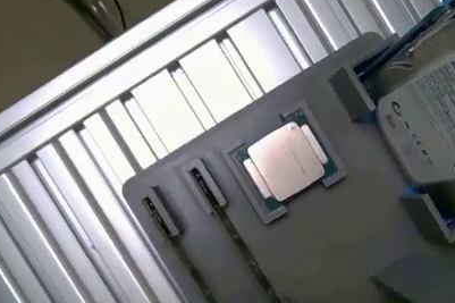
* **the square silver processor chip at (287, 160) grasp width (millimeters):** 49
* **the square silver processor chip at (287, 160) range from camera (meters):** 0.291
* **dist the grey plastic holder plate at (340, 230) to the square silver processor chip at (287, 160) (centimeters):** 6.2
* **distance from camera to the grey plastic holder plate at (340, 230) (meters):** 0.306
